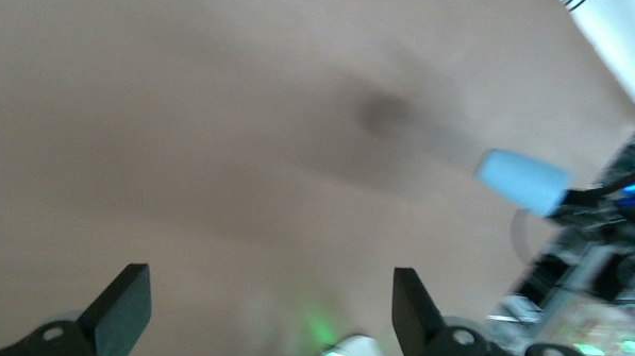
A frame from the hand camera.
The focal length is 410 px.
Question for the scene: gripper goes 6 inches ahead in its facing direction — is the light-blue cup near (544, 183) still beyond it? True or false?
true

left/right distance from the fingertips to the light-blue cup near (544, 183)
right by 30.6 centimeters

